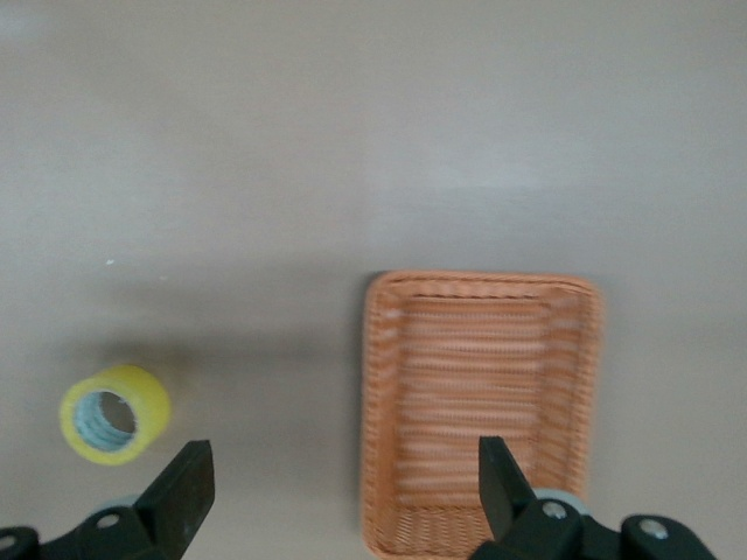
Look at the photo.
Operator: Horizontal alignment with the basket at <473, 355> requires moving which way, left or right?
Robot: right
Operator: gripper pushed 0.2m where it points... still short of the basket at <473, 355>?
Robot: Yes
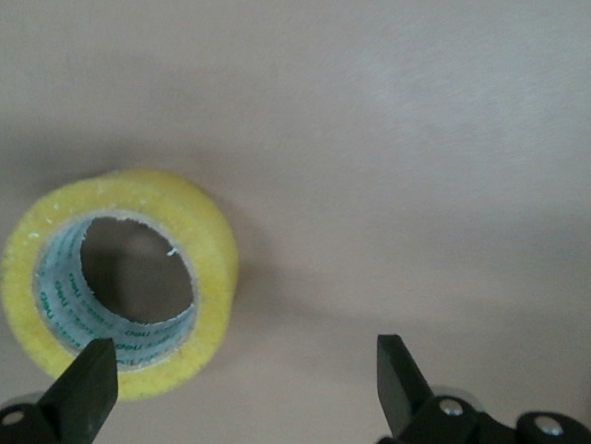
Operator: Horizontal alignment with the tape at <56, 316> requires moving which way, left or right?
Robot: left
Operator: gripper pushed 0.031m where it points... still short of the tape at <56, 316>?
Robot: Yes
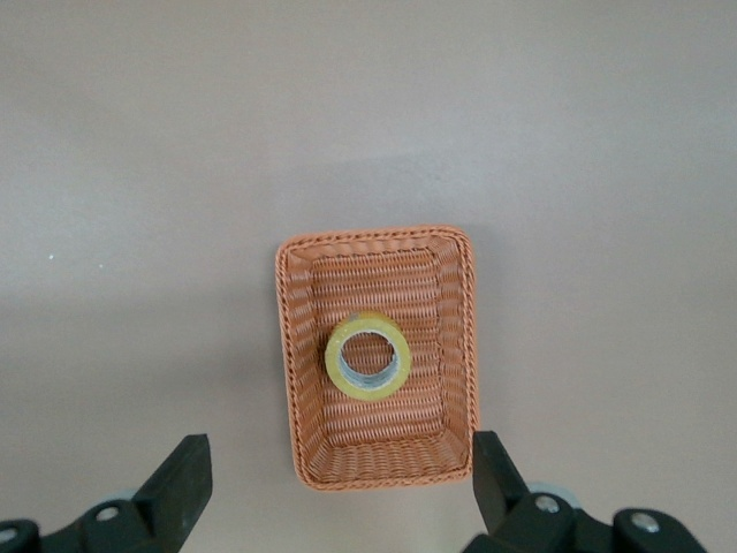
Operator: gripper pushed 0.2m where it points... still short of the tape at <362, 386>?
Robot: Yes
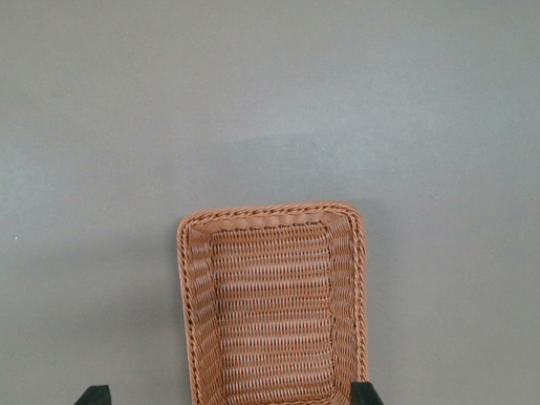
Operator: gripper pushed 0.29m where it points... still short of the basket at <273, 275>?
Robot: Yes
